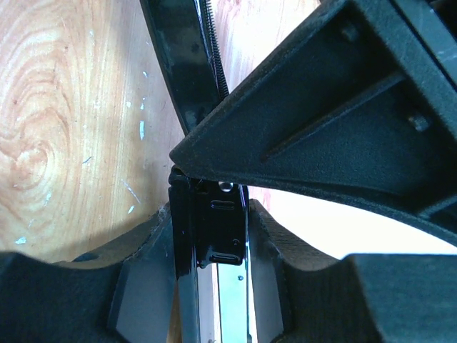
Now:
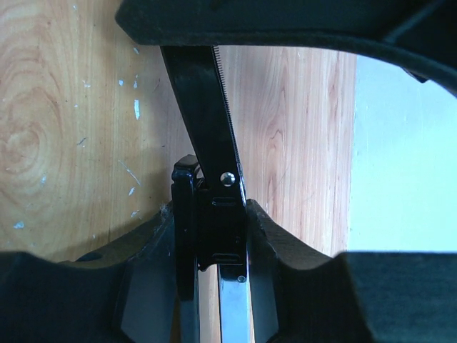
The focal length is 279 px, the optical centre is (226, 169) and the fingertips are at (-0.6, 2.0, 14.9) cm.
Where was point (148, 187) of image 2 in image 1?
[147, 205]
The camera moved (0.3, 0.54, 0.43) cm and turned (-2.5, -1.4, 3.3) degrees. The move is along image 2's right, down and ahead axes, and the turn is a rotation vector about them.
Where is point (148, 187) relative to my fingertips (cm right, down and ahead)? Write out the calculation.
In image 1: (147, 205)
Lens distortion: small, but the shift is too small to rely on once the turn is undone
Depth by eye ≈ 13.6 cm
Right of the camera = (x − centre x) × depth ÷ focal length = (148 − 226) × 13.6 ÷ 279 = -3.8 cm
Down from the camera = (y − centre y) × depth ÷ focal length = (187 − 169) × 13.6 ÷ 279 = 0.9 cm
Offset = (right, down, depth) − fingertips = (-3.8, 0.9, 13.6) − (-0.6, 2.0, 14.9) = (-3.2, -1.1, -1.3) cm
Between the fingers? maybe
